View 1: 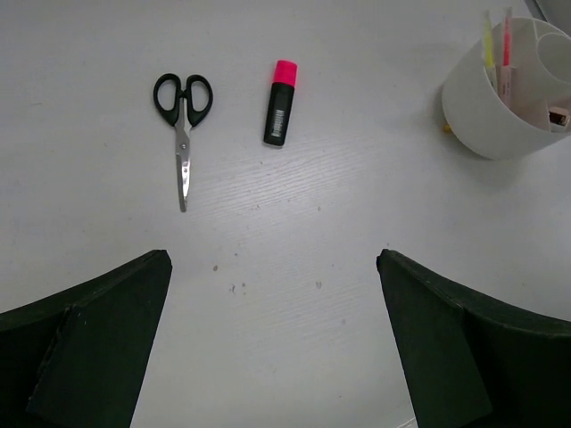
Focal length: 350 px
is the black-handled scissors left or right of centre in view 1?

Left

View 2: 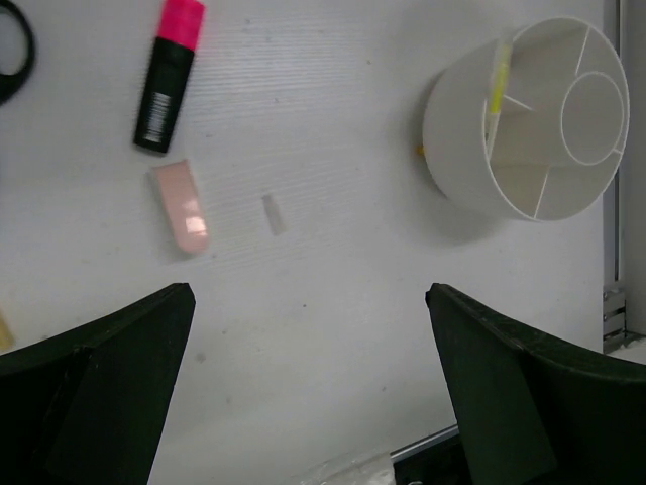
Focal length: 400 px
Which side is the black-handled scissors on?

Left

